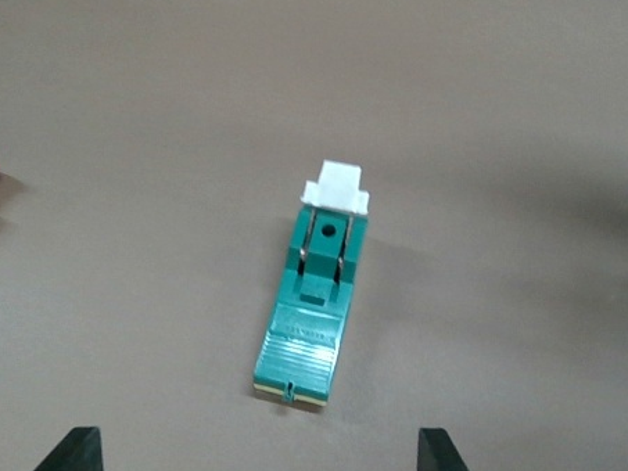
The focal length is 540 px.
> How far are the spot at pixel (416, 299) and the switch located at (315, 283) from each other?
roughly 74 mm
> Please report the distance between the lens and the switch located at (315, 283).
roughly 315 mm
> How far is the spot at pixel (416, 299) from where the picture was taken?
roughly 347 mm
> Can you tell me which is farther away, the spot at pixel (393, 456) or the spot at pixel (18, 65)?
the spot at pixel (18, 65)
> What's the distance to the spot at pixel (462, 79) from the camera position?
roughly 441 mm
